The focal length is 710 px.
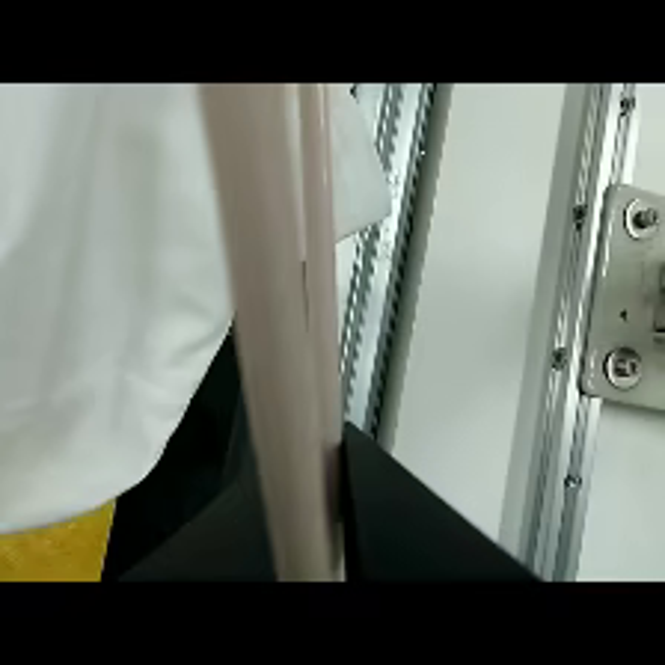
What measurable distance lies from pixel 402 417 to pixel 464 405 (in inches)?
1.21

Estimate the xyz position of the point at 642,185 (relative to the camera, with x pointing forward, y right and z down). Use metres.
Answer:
(0.348, 0.162, -0.077)

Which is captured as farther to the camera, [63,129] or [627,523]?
[627,523]

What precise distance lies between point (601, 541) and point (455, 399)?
0.335ft

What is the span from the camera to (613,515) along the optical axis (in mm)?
339

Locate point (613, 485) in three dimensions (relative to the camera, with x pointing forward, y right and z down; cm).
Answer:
(34.0, 14.4, 6.8)

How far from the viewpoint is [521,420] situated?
0.327 m

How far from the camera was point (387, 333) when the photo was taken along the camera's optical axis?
1.036 ft

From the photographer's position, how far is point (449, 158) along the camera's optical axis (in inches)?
12.66

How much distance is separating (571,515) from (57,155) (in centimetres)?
25.9

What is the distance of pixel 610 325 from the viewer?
0.321 m

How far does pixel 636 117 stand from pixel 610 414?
14.5 cm

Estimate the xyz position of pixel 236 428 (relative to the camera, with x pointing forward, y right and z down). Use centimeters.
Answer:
(29.1, -3.0, 3.5)

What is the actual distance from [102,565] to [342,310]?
0.142 m

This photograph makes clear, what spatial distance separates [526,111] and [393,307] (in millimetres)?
114

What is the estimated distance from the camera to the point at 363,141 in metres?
0.293

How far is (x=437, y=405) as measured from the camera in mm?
315

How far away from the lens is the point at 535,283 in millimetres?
332

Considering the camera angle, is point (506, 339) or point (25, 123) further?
point (506, 339)

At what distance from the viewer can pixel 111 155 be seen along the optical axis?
0.242 meters

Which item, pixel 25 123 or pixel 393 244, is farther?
pixel 393 244
